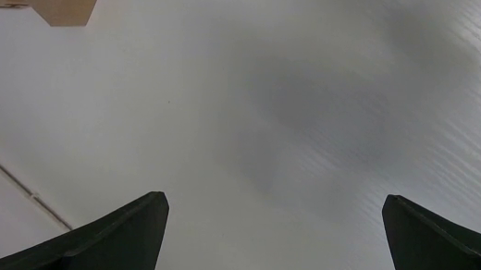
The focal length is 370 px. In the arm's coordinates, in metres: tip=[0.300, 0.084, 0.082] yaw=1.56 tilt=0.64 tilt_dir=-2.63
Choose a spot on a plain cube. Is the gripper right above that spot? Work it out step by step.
Plain cube: pixel (63, 8)
Spot straight below the gripper: (327, 141)
Error right in the image: about -0.181 m
Error up in the image: about 0.086 m
Image right, in the arm's axes = (cos(yaw), sin(yaw)) = (cos(1.56), sin(1.56)) = (0.011, 1.000)
Image up, in the arm's axes = (-sin(yaw), cos(yaw)) = (-1.000, 0.011)
Move = error right * image right + error up * image up = -0.181 * (0.011, 1.000) + 0.086 * (-1.000, 0.011) = (-0.088, -0.180) m
New position = tip + move = (0.300, 0.084) + (-0.088, -0.180) = (0.212, -0.096) m
Distance to move = sqrt((-0.088)^2 + (-0.180)^2) = 0.200 m
Lined up (within 0.02 m)? 0.200 >= 0.02, so no
